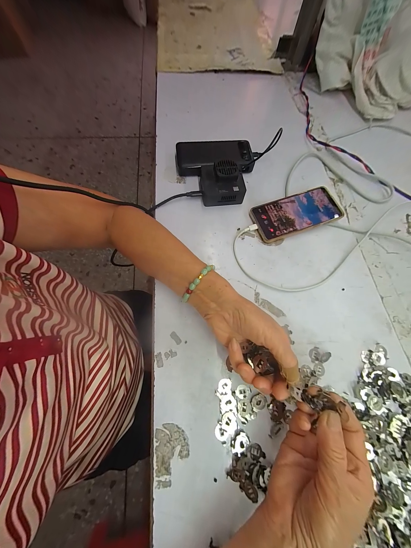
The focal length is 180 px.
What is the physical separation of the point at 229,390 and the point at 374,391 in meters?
0.200

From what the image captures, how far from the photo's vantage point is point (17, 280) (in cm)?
19.5

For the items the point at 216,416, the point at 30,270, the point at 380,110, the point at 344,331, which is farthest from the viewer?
the point at 380,110

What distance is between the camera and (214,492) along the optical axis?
0.205 m

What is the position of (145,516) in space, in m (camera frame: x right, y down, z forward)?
(-0.241, 0.977, 0.724)

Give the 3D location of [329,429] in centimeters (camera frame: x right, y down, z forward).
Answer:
(11.1, 14.0, 16.2)

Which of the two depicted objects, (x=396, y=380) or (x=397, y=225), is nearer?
(x=396, y=380)

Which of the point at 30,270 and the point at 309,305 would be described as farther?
the point at 309,305

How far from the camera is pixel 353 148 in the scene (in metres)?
0.434

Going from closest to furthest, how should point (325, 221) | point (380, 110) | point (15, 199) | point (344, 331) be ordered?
point (15, 199)
point (344, 331)
point (325, 221)
point (380, 110)

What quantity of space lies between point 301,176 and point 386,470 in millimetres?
466

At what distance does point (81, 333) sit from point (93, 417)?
13.9cm

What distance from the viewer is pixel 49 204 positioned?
20.5cm

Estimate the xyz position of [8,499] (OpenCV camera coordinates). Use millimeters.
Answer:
(-162, 185, 148)

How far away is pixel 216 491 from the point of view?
0.205 meters

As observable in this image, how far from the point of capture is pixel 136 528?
0.699 meters

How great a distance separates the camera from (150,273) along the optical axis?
26.3cm

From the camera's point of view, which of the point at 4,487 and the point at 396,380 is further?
the point at 396,380

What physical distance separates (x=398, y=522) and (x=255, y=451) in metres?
0.167

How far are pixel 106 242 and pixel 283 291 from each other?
294 millimetres

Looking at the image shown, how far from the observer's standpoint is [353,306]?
0.949ft

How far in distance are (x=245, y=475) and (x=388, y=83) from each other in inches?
33.91

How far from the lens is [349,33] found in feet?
1.404
